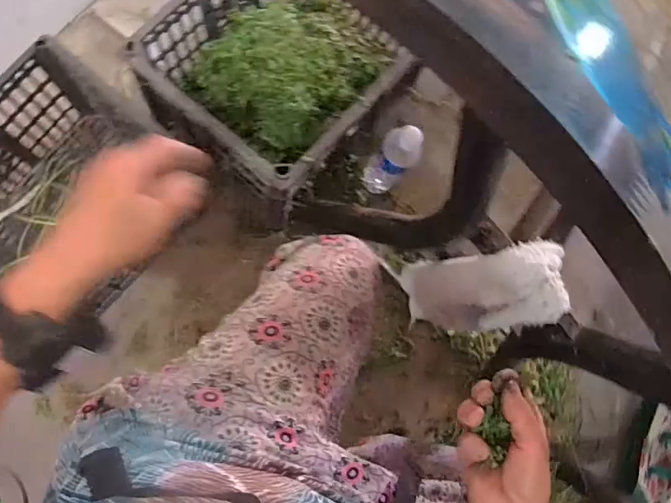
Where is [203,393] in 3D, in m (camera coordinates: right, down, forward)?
(-0.099, 0.112, 0.375)

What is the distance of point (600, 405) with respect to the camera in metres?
1.032

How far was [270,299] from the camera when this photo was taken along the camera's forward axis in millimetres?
465

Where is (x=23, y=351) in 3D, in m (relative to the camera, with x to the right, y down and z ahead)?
(-0.179, 0.060, 0.251)

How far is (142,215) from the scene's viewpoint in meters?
0.290

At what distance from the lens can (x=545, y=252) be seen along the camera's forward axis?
1.790 ft

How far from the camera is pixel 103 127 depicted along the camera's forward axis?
3.086 feet

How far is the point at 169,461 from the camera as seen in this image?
0.328 meters

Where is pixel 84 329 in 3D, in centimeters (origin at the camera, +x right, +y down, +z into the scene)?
(-15.9, 5.2, 29.3)

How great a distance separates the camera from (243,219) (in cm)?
96.4

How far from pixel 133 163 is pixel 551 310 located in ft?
1.510

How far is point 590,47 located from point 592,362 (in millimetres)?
411

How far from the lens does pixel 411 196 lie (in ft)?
3.330

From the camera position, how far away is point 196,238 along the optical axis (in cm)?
90.1
